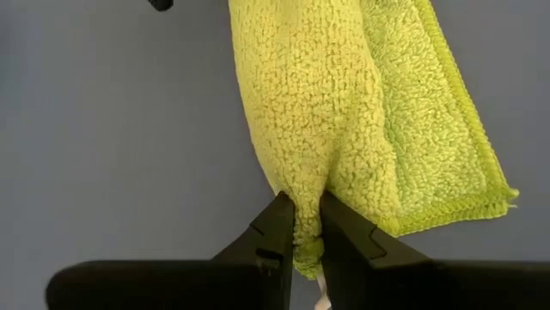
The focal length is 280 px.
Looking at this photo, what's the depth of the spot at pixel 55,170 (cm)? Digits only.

15.5

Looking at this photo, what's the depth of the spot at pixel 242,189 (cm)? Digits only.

12.7

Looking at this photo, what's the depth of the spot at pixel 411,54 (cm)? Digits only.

11.1

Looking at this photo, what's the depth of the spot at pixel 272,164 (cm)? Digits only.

10.1

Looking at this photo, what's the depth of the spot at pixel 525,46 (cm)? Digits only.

10.9

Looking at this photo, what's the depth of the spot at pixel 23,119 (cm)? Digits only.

16.7

